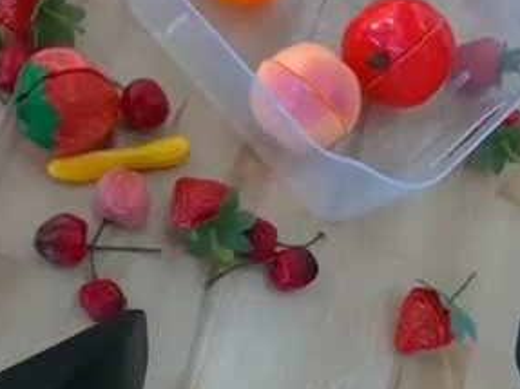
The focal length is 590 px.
Estimate the small dark red berry near (62,234)'s real width, not how big it looks in the image.
Answer:
0.8 inches
How far is the small dark red berry near (62,234) away from the strawberry near (435,324)?
Answer:
7.0 inches
